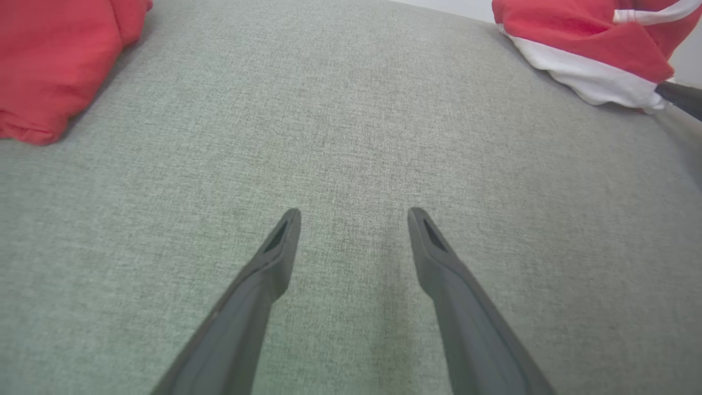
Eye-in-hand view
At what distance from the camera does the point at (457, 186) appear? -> 5.9 in
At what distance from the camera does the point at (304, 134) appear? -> 6.1 in
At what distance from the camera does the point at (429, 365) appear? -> 4.3 in
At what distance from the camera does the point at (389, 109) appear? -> 6.9 in
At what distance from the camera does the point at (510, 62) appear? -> 9.4 in
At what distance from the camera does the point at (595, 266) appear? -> 5.5 in
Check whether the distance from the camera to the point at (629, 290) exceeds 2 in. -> yes
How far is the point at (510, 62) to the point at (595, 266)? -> 7.7 in
